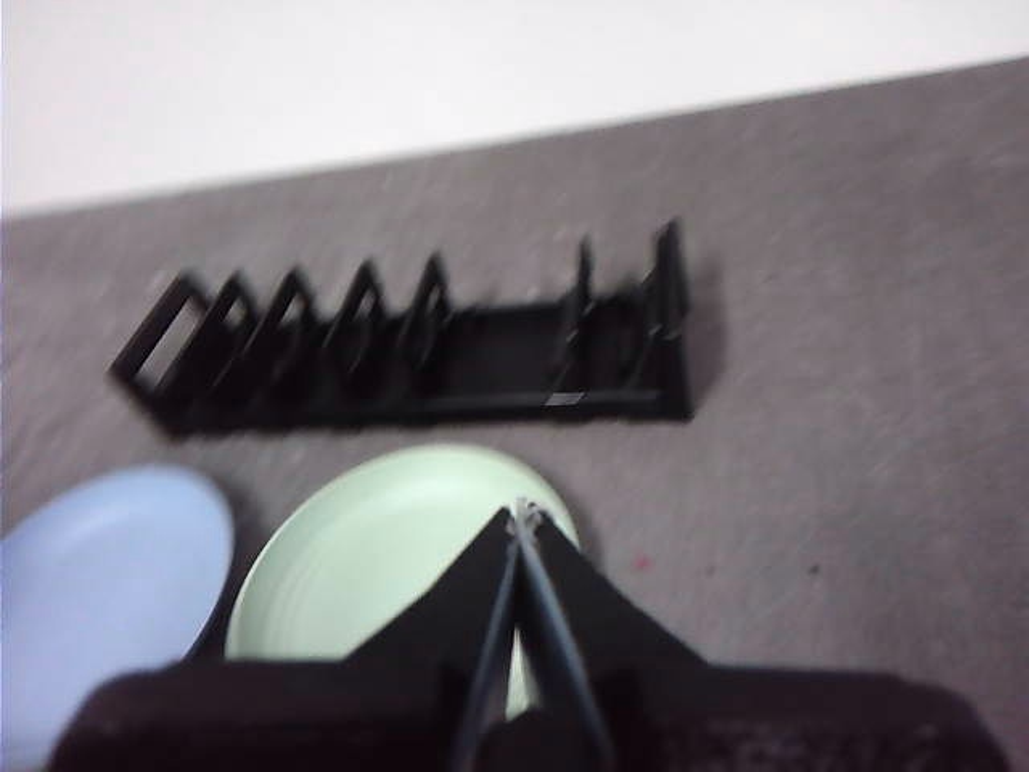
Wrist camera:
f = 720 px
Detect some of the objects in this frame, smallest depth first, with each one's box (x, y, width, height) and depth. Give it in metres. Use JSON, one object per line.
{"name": "light green plate", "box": [225, 446, 354, 213], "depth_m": 0.458}
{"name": "light blue plate", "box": [2, 465, 231, 305], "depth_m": 0.484}
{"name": "black dish rack", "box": [111, 222, 582, 214], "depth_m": 0.503}

